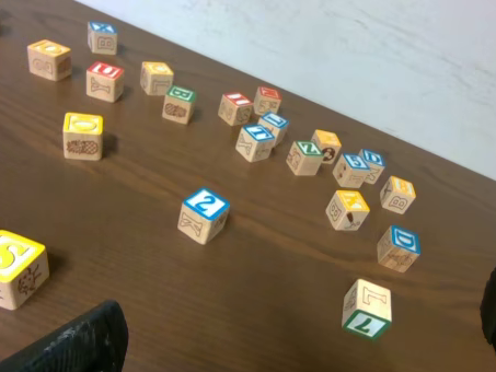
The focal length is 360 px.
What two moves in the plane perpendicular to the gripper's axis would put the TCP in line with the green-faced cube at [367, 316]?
Right: 5.3 centimeters, down: 12.6 centimeters
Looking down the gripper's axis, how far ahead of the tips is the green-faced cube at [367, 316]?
13.6 centimeters
